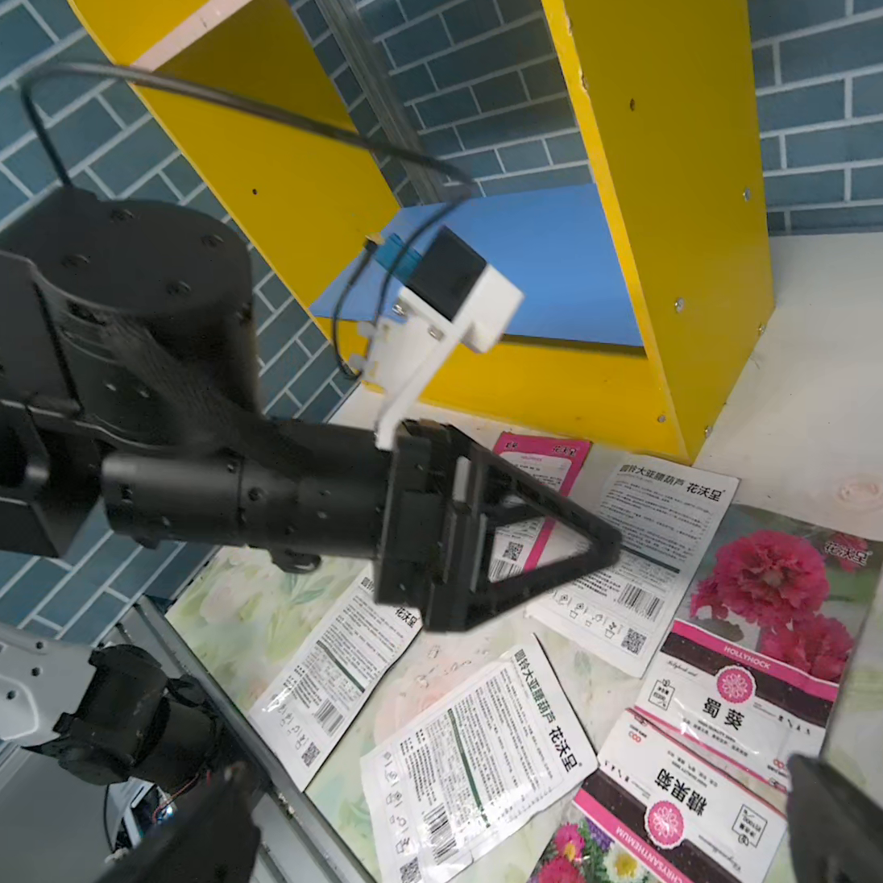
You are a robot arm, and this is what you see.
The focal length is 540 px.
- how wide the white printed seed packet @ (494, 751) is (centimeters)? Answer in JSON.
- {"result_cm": 11.3}
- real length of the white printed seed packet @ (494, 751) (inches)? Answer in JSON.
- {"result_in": 6.9}
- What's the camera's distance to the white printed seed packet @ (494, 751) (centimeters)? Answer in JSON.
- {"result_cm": 40.8}
